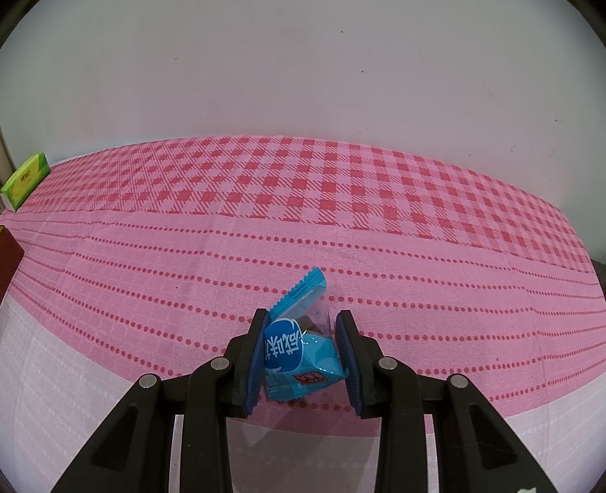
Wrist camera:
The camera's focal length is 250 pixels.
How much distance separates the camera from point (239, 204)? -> 18.1 centimetres
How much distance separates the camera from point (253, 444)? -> 7.9 centimetres
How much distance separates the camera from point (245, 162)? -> 22.8 centimetres
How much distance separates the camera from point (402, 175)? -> 21.9 centimetres
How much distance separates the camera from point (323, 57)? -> 20.4 centimetres
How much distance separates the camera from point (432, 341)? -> 11.1 centimetres
